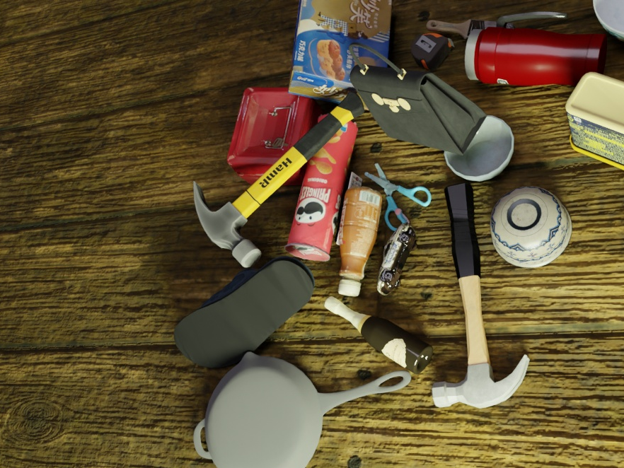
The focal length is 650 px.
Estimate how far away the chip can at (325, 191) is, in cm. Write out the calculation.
Edge pixels: (348, 123), (316, 261)
Physical size across the line of sight ≈ 23.0 cm
Apparent size = √((348 - 316)² + (261 - 123)²) = 142 px
Distance = focal length · physical size / apparent size = 650 · 23.0 / 142 = 105.3 cm
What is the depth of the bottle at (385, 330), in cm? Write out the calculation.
Edge pixels: (326, 298), (428, 363)
Physical size across the line of sight ≈ 17.7 cm
Apparent size = √((428 - 326)² + (363 - 298)²) = 121 px
Distance = focal length · physical size / apparent size = 650 · 17.7 / 121 = 95.1 cm
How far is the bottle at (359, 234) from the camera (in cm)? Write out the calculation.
Edge pixels: (366, 187), (347, 296)
Physical size across the line of sight ≈ 17.2 cm
Apparent size = √((366 - 347)² + (296 - 187)²) = 111 px
Distance = focal length · physical size / apparent size = 650 · 17.2 / 111 = 100.7 cm
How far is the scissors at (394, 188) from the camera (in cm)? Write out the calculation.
Edge pixels: (365, 172), (408, 222)
Physical size across the line of sight ≈ 10.6 cm
Apparent size = √((408 - 365)² + (222 - 172)²) = 66 px
Distance = focal length · physical size / apparent size = 650 · 10.6 / 66 = 104.4 cm
